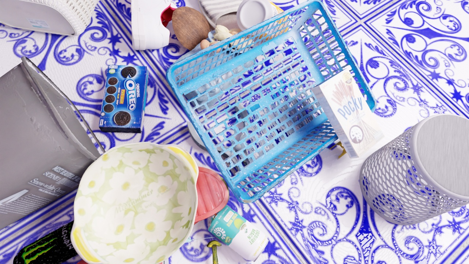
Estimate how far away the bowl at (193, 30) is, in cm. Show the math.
Edges: (176, 8), (201, 41)
Actual size: about 9.2 cm
Size in pixels = sqrt((201 - 176)^2 + (41 - 8)^2) = 41 px
Focal length: about 340 px
Distance from the camera = focal length * actual size / size in pixels = 340 * 9.2 / 41 = 76.3 cm
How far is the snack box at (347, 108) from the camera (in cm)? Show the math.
Edges: (329, 78), (368, 149)
Actual size: about 14.9 cm
Size in pixels = sqrt((368 - 329)^2 + (149 - 78)^2) = 81 px
Distance from the camera = focal length * actual size / size in pixels = 340 * 14.9 / 81 = 62.5 cm
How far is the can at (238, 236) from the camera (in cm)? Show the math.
Edges: (209, 217), (259, 254)
Actual size: about 11.0 cm
Size in pixels = sqrt((259 - 209)^2 + (254 - 217)^2) = 62 px
Distance from the camera = focal length * actual size / size in pixels = 340 * 11.0 / 62 = 60.3 cm
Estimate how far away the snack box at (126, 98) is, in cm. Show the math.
Edges: (129, 65), (119, 132)
Actual size: about 13.9 cm
Size in pixels = sqrt((129 - 119)^2 + (132 - 65)^2) = 68 px
Distance from the camera = focal length * actual size / size in pixels = 340 * 13.9 / 68 = 69.5 cm
